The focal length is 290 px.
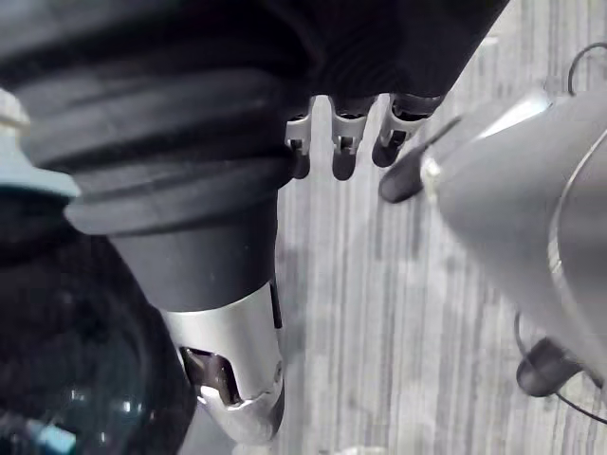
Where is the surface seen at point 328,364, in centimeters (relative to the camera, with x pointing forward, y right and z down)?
(61.7, 7.3, 27.4)

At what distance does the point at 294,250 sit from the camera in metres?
0.636

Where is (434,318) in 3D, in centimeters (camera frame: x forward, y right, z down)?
(54.7, 26.8, 15.6)

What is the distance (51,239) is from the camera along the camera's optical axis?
0.297m

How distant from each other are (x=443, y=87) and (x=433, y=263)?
0.505 meters

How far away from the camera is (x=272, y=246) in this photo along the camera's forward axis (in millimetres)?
66

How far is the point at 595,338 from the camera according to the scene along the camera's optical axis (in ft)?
0.357

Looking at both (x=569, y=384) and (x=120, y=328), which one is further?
(x=569, y=384)

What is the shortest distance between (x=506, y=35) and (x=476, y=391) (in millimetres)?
649

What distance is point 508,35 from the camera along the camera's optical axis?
49.9 centimetres

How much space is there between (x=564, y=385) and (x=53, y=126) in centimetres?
72.6

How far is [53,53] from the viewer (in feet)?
0.124

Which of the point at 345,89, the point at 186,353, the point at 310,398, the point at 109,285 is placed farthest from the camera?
the point at 310,398

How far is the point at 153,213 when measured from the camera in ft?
0.161

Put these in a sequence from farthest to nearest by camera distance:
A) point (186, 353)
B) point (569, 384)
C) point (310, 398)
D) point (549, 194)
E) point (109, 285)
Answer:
point (310, 398) → point (569, 384) → point (109, 285) → point (549, 194) → point (186, 353)

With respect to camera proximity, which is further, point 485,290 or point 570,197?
point 485,290

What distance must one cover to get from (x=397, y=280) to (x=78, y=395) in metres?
0.534

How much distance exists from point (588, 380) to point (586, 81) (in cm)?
50.4

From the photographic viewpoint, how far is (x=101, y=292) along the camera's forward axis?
0.347 metres

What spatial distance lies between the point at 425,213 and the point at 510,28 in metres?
0.355

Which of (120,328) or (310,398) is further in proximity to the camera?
(310,398)

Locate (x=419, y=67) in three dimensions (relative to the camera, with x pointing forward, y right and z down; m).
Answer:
(0.085, 0.037, -0.050)

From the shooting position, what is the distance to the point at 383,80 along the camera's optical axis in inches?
3.45
